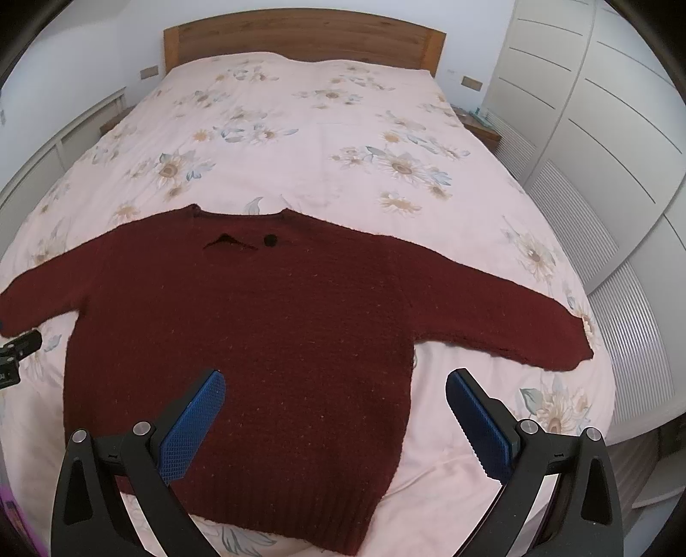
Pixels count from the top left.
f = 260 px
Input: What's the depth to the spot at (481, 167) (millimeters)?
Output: 686 millimeters
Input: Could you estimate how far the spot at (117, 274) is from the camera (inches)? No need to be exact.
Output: 13 inches
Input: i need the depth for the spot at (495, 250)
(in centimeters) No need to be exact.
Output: 46 centimeters
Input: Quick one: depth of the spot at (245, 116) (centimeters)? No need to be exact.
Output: 71 centimeters
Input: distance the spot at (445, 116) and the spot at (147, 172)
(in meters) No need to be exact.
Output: 1.19 meters
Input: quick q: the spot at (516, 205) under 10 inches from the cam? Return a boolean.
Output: False
